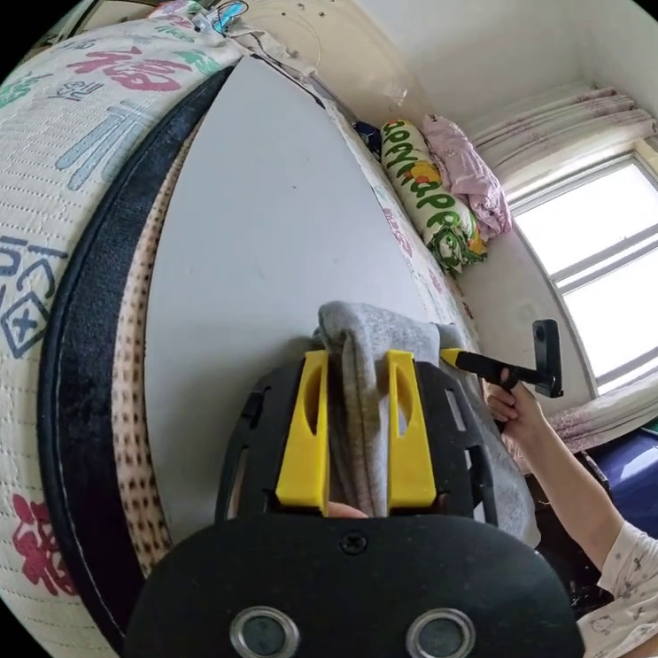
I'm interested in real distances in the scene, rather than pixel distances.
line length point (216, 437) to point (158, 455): 3.9 centimetres
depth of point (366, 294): 37.8 centimetres
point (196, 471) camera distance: 12.2 centimetres
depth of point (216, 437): 14.2 centimetres
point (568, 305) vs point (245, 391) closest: point (245, 391)
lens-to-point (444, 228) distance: 138.9 centimetres
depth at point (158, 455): 11.2 centimetres
